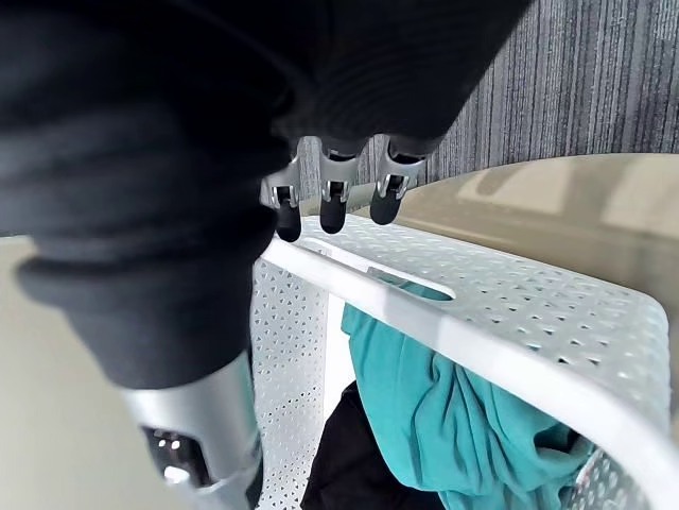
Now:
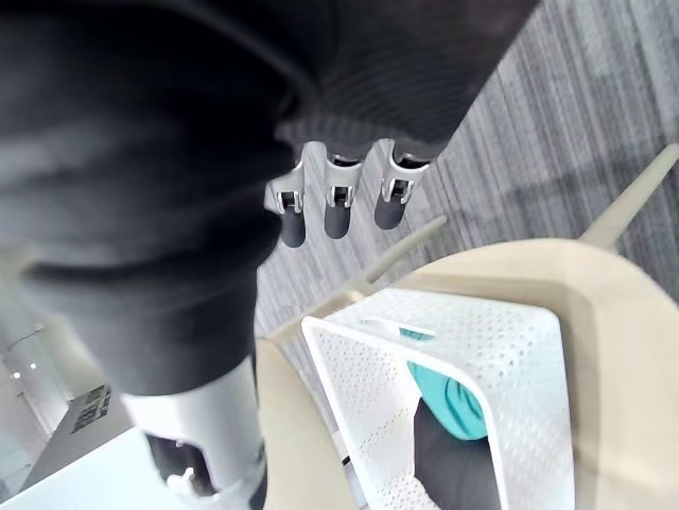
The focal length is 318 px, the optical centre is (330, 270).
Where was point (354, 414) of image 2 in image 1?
hidden
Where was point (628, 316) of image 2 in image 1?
out of view
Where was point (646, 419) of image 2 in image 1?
out of view
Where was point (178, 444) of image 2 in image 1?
on the gripper
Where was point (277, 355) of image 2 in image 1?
hidden
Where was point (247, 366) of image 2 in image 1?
on the gripper
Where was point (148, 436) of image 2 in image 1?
on the gripper
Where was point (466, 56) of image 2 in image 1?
on the gripper
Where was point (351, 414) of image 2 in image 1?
hidden
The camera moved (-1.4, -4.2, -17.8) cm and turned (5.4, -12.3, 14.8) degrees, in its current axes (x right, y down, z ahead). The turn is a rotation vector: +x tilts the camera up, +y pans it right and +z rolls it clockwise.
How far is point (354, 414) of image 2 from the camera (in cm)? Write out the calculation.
In image 1: hidden, so can't triangulate
Depth by eye ≈ 49.0 cm
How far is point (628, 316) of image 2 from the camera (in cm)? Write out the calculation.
In image 1: out of view, so can't triangulate
Depth by eye ≈ 23.9 cm
